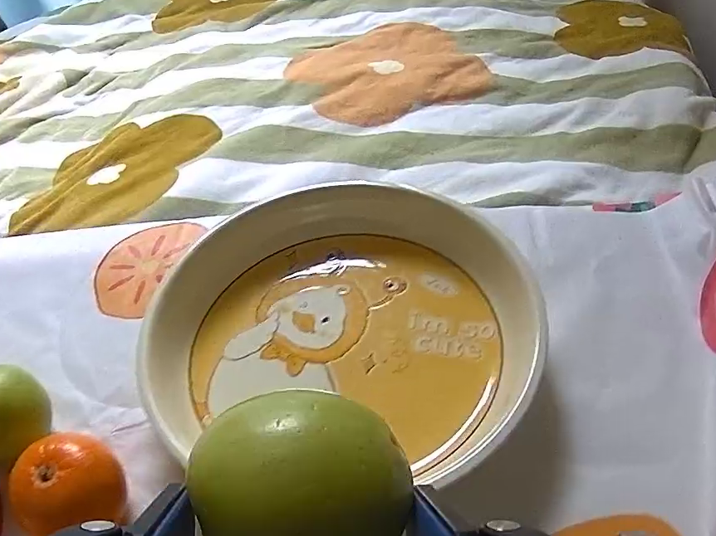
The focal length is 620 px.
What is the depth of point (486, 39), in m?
0.824
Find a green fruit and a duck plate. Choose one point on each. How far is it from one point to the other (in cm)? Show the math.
Green fruit: pixel (298, 508), depth ~ 12.0 cm
Duck plate: pixel (523, 289), depth ~ 29.0 cm
Gap in the image plane ~ 12.8 cm
Depth gap = 29.0 - 12.0 = 17.0 cm
Distance = sqrt(gap in the image plane**2 + depth gap**2) = sqrt(12.8**2 + 17.0**2) = 21.3 cm
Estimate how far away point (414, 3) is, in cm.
90.7
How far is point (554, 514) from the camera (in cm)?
25.5
